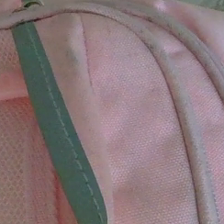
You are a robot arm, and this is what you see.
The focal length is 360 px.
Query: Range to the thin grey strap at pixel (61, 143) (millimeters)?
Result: Somewhere near 96 mm.
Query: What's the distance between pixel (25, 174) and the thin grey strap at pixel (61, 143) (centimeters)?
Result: That's roughly 5.7 cm.
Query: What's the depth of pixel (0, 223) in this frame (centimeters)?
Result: 14.3 cm from the camera.
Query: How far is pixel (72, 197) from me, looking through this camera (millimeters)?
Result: About 88 mm from the camera.
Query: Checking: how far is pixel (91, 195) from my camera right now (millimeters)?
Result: Its depth is about 89 mm.
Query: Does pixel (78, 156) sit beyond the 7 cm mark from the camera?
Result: yep
